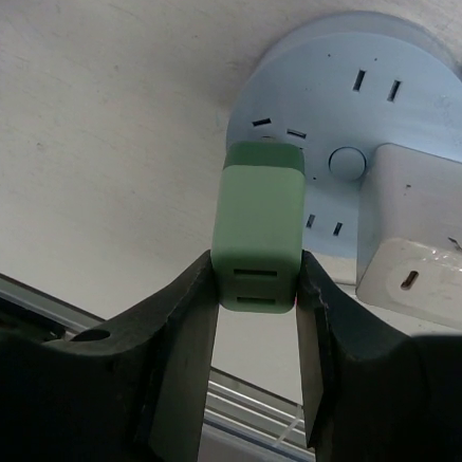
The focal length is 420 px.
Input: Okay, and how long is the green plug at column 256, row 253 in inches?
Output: approximately 2.2 inches
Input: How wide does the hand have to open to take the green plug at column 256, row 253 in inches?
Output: approximately 1.0 inches
